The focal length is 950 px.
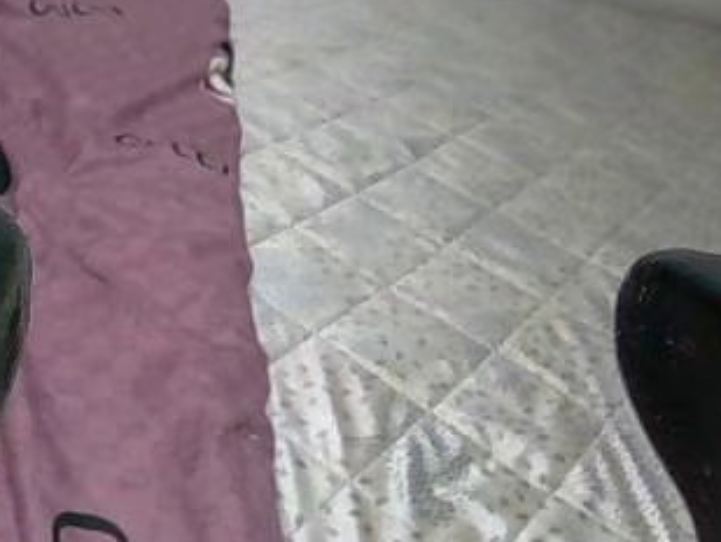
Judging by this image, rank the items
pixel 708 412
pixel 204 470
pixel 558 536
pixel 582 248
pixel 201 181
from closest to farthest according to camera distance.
pixel 708 412 < pixel 204 470 < pixel 558 536 < pixel 201 181 < pixel 582 248

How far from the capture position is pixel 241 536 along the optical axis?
47.1 centimetres

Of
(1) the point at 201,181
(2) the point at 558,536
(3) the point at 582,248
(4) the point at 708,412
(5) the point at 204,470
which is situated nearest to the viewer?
(4) the point at 708,412

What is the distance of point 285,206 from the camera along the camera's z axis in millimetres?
780

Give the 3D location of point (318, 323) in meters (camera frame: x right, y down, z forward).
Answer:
(-0.031, 0.037, 0.677)

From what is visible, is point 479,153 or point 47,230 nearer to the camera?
point 47,230

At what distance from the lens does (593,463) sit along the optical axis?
647 mm

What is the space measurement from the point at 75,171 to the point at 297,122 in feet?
0.884

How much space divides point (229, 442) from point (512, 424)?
223mm

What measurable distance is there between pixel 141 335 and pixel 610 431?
1.078 feet

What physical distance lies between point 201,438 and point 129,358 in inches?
3.06

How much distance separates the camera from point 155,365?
0.549m

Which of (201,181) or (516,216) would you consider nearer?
(201,181)

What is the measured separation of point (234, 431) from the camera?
521mm

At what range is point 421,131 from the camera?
957 mm

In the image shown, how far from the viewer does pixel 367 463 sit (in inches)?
23.09

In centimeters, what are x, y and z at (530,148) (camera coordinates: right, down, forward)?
(17.5, -12.8, 100.0)

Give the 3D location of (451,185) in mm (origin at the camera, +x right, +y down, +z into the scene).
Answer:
(83, -79, 887)

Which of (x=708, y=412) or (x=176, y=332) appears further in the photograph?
(x=176, y=332)

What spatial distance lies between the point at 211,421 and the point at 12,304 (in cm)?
43.0

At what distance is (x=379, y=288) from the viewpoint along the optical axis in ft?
2.394

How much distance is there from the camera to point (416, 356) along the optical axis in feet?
2.231

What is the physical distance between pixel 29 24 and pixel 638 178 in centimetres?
62.7
